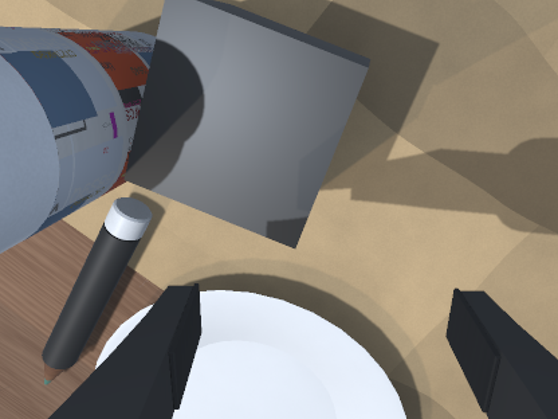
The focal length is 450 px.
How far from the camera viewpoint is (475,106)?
172 millimetres

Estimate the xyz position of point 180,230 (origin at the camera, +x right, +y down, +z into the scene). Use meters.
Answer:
(-0.047, 0.010, 0.218)

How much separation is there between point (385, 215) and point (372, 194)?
1.1 centimetres

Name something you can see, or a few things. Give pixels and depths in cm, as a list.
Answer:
- plate [278, 383]: 23.4 cm
- marker [95, 284]: 21.7 cm
- bottle [40, 128]: 10.4 cm
- block [242, 116]: 13.1 cm

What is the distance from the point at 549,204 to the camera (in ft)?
0.587

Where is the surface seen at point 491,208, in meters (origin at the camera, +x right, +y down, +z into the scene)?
(0.089, 0.000, 0.184)

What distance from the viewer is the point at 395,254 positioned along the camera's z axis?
200 mm

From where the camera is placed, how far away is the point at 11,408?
0.946 feet

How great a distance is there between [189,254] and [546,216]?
16.0cm

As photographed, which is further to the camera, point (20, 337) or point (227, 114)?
point (20, 337)

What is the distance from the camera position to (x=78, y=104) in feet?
0.385

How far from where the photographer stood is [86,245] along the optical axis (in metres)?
0.234

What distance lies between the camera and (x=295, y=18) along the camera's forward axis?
0.174 meters

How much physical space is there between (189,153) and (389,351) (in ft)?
0.467

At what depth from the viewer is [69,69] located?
120mm

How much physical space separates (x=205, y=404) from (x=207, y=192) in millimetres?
154

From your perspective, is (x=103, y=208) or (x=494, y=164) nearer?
(x=494, y=164)
